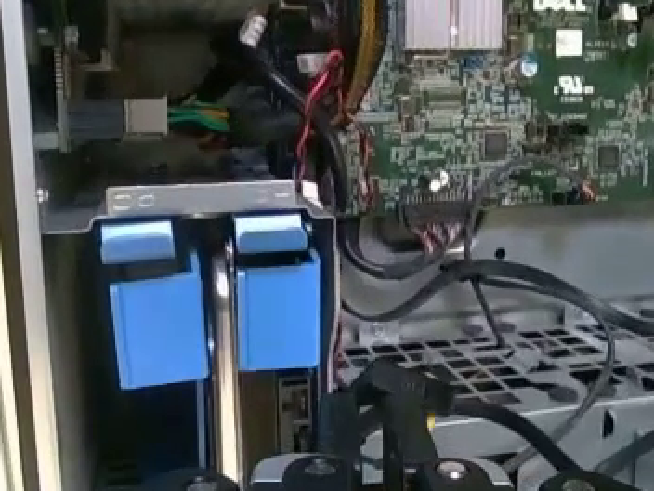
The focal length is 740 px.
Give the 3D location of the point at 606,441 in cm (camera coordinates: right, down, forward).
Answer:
(10.5, 7.3, 27.9)

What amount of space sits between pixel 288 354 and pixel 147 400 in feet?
0.492

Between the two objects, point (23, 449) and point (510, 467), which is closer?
point (23, 449)

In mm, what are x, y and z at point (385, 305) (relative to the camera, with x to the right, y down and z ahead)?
(27, 28, 346)

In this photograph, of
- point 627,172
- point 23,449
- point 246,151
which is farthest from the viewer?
point 627,172

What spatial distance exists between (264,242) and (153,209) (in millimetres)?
27

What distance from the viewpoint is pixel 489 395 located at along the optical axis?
0.284 meters

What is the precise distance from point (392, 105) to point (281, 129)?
79mm

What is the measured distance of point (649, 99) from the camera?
34.6cm

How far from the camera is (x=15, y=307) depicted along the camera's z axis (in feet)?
0.518

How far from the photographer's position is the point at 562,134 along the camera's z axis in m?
0.339

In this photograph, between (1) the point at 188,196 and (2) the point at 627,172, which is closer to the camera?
(1) the point at 188,196

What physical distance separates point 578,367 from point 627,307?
84 millimetres

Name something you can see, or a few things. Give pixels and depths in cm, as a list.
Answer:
- black perforated drive cage [558, 374]: 30.5 cm

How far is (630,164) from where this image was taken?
0.353 metres

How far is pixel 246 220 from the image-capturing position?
6.92 inches

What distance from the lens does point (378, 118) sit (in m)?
0.319

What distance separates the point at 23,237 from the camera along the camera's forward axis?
6.03 inches
